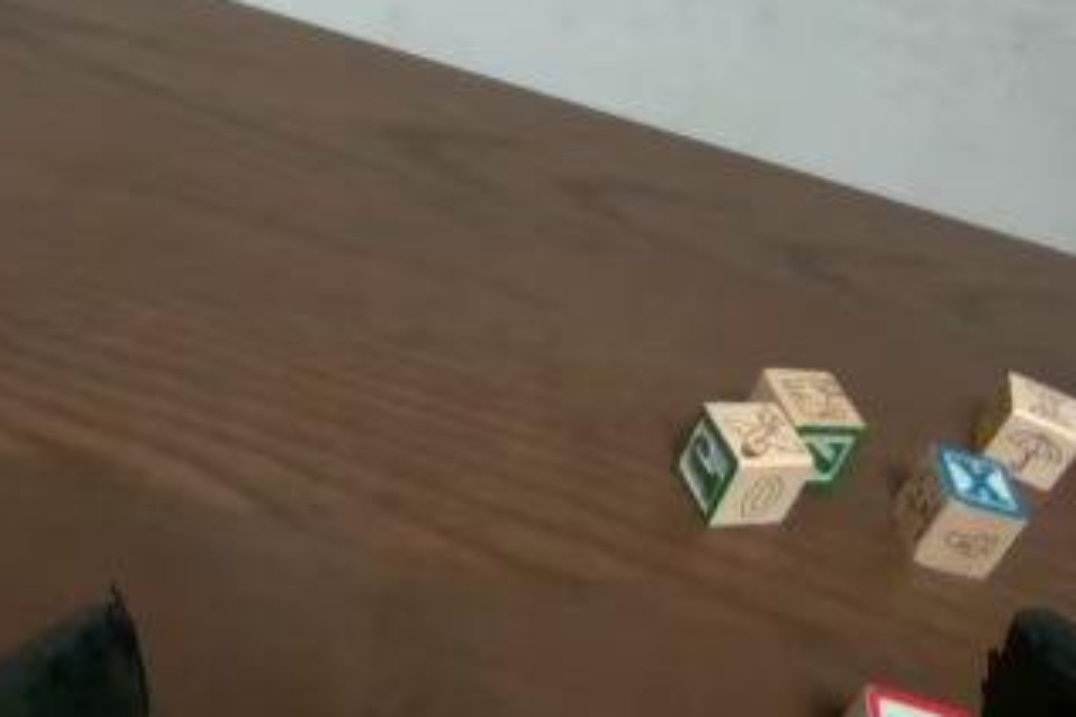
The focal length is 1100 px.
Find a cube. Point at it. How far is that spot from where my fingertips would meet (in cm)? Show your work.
Where the fingertips would meet: at (558, 665), depth ≈ 9.5 cm
Cube: at (1030, 431), depth ≈ 42.2 cm
Ahead = object depth - fingertip depth = 42.2 - 9.5 = 32.7 cm
Right of the fingertips ≈ 17.8 cm
Down from the fingertips ≈ 2.6 cm
Distance = √(ahead² + right² + down²) = √(32.7² + 17.8² + 2.6²) = 37.3 cm
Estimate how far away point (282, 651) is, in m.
0.28
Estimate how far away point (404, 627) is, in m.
0.29
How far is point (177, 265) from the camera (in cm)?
38.8
